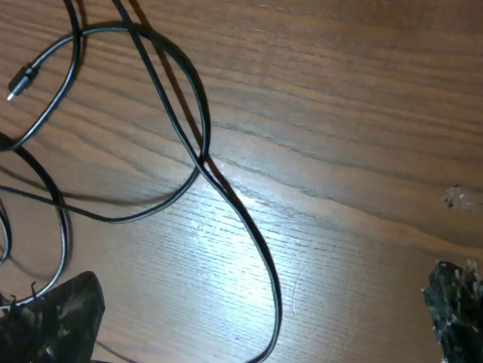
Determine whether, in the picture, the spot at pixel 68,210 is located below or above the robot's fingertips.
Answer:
In the picture, the spot at pixel 68,210 is above the robot's fingertips.
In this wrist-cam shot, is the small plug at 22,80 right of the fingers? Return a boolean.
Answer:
False
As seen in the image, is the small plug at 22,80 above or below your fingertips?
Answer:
In the image, the small plug at 22,80 is above the fingertips.
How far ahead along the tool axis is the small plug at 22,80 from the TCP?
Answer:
Around 17.7 cm to go.
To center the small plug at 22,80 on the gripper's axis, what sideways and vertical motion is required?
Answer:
Move the gripper 17.5 cm to the left and 3.9 cm up.
